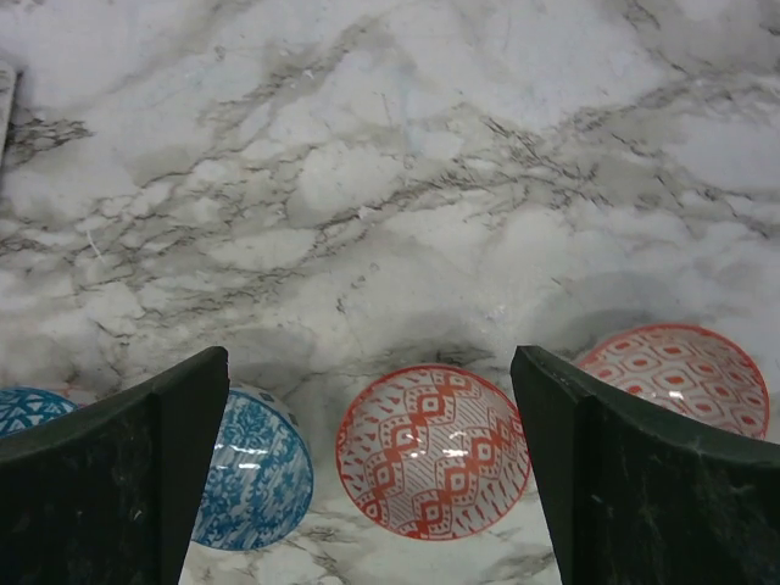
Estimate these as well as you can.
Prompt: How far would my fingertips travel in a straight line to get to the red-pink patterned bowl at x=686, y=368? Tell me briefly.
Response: 25.1 cm away.

